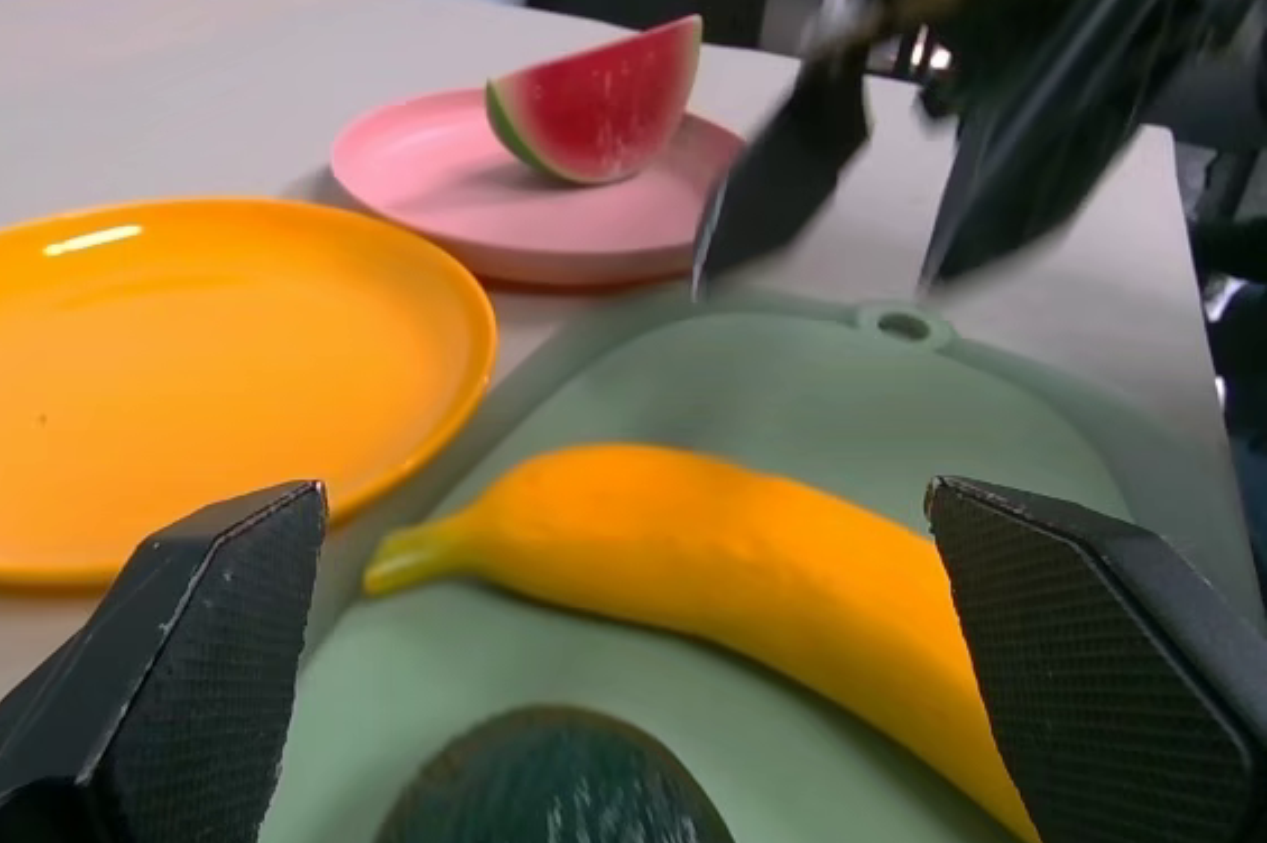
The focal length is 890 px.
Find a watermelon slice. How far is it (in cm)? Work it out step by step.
Pixel: (586, 115)
Endpoints: (589, 51), (628, 175)
Size in pixels = sqrt((628 - 589)**2 + (175 - 51)**2) = 130 px
True size ~ 5.7 cm
Distance from the camera = focal length * true size / size in pixels = 890 * 5.7 / 130 = 39.0 cm
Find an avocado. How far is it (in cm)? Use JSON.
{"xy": [557, 841], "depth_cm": 10.6}
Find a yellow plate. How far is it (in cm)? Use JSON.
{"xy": [68, 382], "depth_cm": 26.0}
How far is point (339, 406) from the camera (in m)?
0.252
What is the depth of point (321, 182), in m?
0.410
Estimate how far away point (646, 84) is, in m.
0.368
